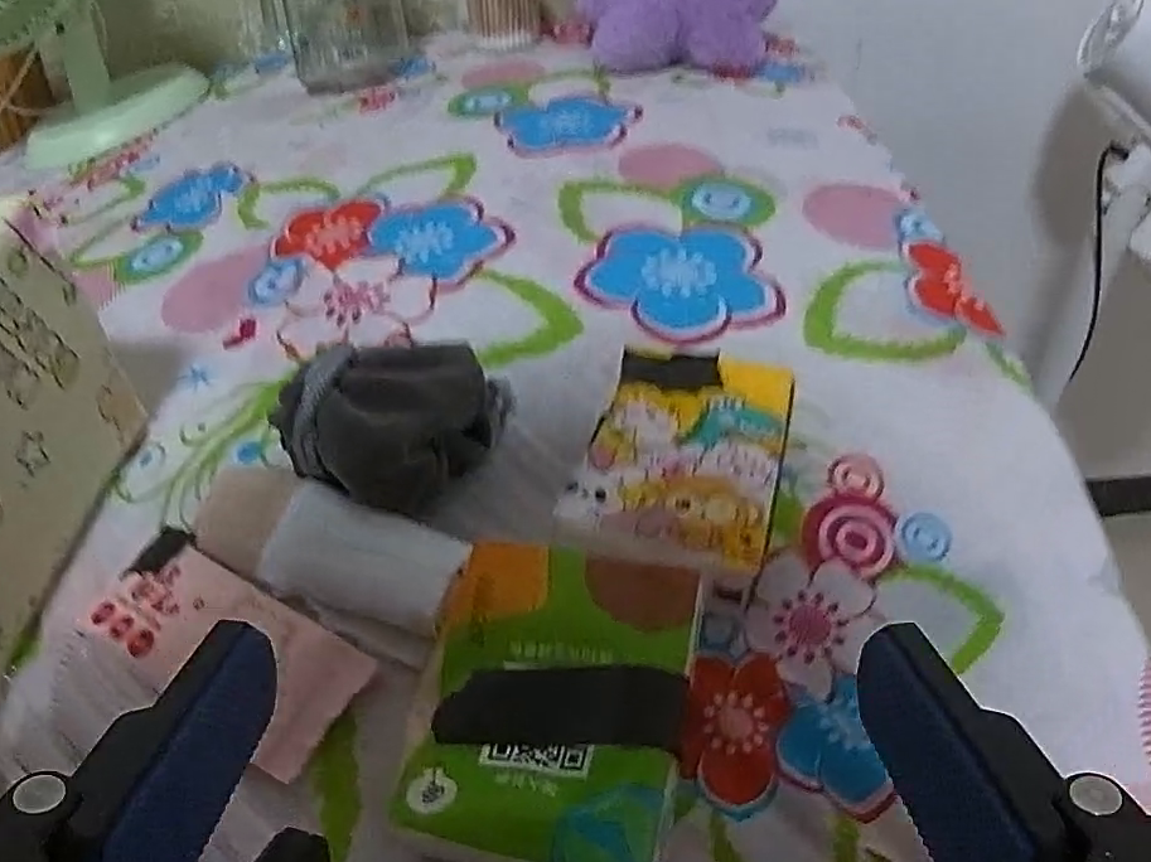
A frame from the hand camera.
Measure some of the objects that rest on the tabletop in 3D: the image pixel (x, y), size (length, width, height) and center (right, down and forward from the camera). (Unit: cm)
- dark gray cloth: [391, 429], [5.4, 4.9, 3.7], [-5.2, 0.0, 21.9] cm

